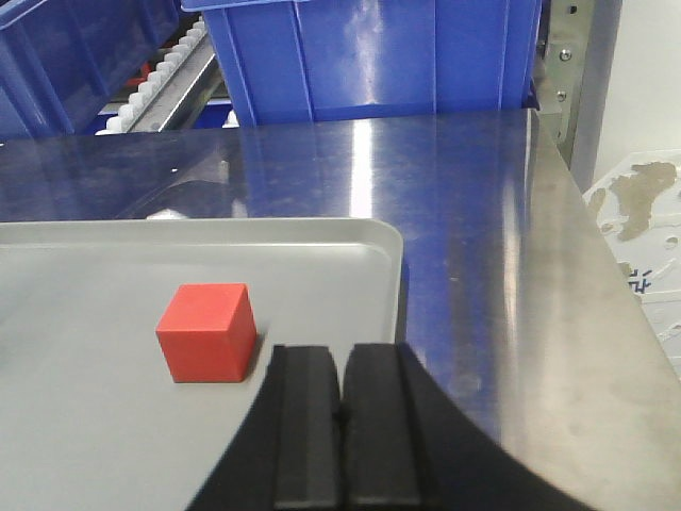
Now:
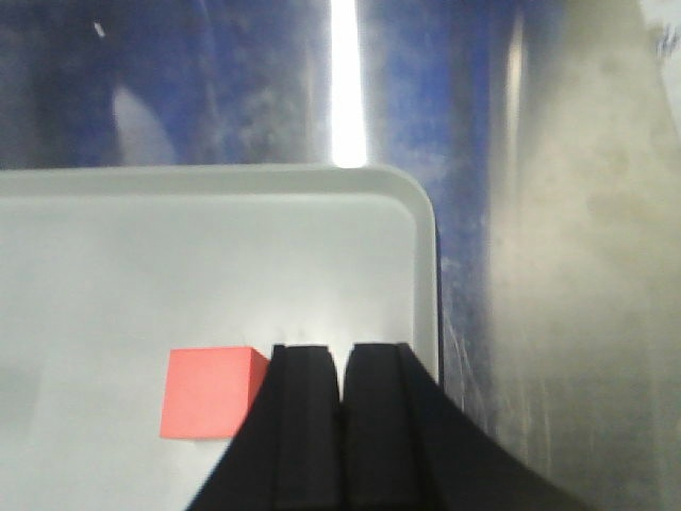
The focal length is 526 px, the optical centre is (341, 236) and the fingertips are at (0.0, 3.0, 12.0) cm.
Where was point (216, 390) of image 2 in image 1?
[210, 307]
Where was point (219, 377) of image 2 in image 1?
[217, 301]
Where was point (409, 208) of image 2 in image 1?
[388, 252]
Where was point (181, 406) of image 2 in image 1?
[180, 314]
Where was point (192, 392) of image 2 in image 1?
[192, 306]
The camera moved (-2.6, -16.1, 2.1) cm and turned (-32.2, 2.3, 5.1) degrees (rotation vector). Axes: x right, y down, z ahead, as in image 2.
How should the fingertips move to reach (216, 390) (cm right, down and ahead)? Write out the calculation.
In image 1: (210, 307)
Lens distortion: small
Corrected for the turn = (210, 307) rotated by (32.2, -2.3, -5.1) degrees = (168, 10)
Shift in y = 10 - 390 = -380 px
Pixels from centre = 10 - 236 = -226 px
Depth = (focal length * move down - pixels from centre * move ahead) / shift = (526 * (-16.1) - (-226) * 2.1) / (-380) = (-8468.6 - (-474.6)) / (-380) = -7994 / (-380) = 21.0 cm
Right of the camera = (x - centre x) * depth / focal length = (216 - 341) * 21.0 / 526 = -5.0 cm
Down from the camera = (y - centre y) * depth / focal length = (390 - 236) * 21.0 / 526 = 6.1 cm
Offset = (right, down, depth) - fingertips = (-5.0, 6.1, 21.0) - (0.0, 3.0, 12.0) = (-5.0, 3.1, 9.0) cm
Between the fingers? no
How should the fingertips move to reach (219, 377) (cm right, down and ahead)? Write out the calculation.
In image 1: (217, 301)
Lens distortion: small
Corrected for the turn = (217, 301) rotated by (32.2, -2.3, -5.1) degrees = (174, 2)
Shift in y = 2 - 377 = -375 px
Pixels from centre = 2 - 236 = -234 px
Depth = (focal length * move down - pixels from centre * move ahead) / shift = (526 * (-16.1) - (-234) * 2.1) / (-375) = (-8468.6 - (-491.4)) / (-375) = -7977.2 / (-375) = 21.3 cm
Right of the camera = (x - centre x) * depth / focal length = (219 - 341) * 21.3 / 526 = -4.9 cm
Down from the camera = (y - centre y) * depth / focal length = (377 - 236) * 21.3 / 526 = 5.7 cm
Offset = (right, down, depth) - fingertips = (-4.9, 5.7, 21.3) - (0.0, 3.0, 12.0) = (-4.9, 2.7, 9.3) cm
Between the fingers? no
